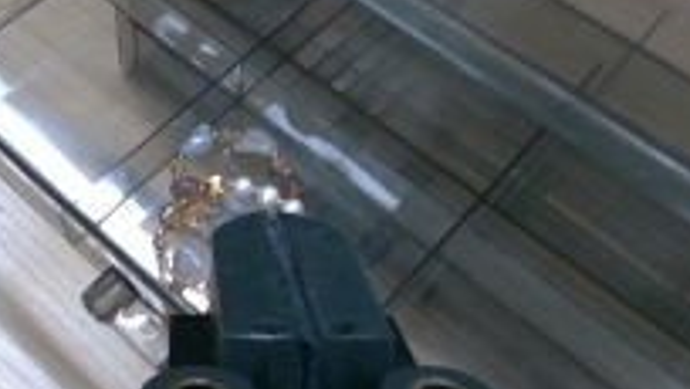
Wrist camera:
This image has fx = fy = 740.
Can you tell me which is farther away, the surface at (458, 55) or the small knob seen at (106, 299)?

surface at (458, 55)

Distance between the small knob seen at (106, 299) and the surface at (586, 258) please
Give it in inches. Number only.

4.8

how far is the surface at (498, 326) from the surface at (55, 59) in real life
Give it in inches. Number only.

7.9

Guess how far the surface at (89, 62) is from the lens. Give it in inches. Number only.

11.7

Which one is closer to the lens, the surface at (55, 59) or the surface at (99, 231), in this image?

surface at (99, 231)

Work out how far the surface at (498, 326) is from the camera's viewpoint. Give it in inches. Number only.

9.5

